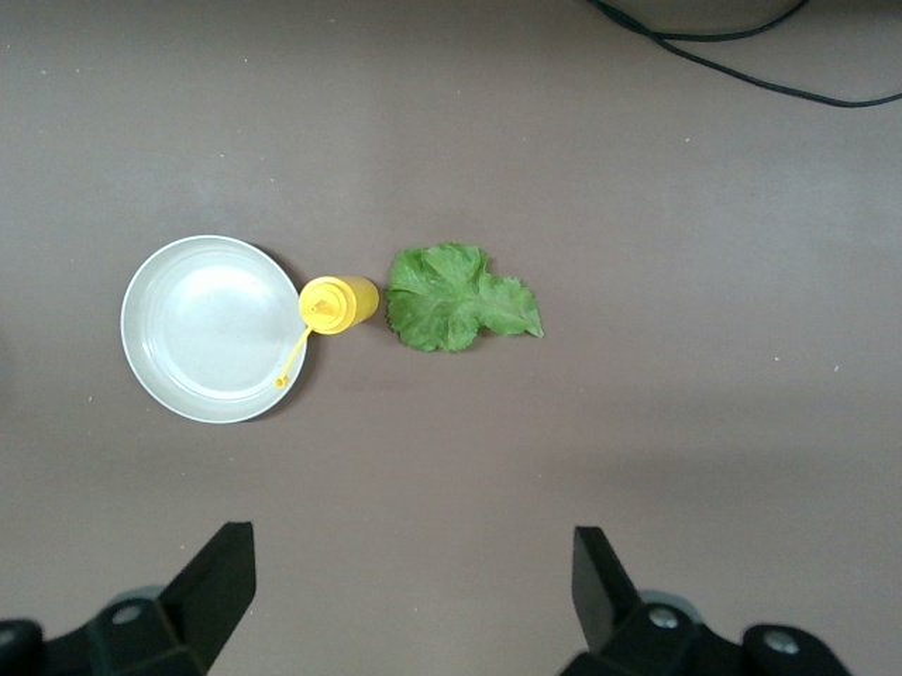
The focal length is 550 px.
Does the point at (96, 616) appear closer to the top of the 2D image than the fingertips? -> no
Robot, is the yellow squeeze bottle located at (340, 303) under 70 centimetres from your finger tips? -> yes
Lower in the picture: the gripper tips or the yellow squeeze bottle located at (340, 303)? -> the gripper tips
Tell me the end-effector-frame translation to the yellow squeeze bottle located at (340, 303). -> 7.7 centimetres to the left / 5.7 centimetres up / 27.6 centimetres forward
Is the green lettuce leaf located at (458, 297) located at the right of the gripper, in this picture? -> yes
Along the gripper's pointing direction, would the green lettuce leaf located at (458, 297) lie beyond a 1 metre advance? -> no
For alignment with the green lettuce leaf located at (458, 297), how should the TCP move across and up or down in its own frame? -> 1.9 centimetres to the right / 5.7 centimetres up
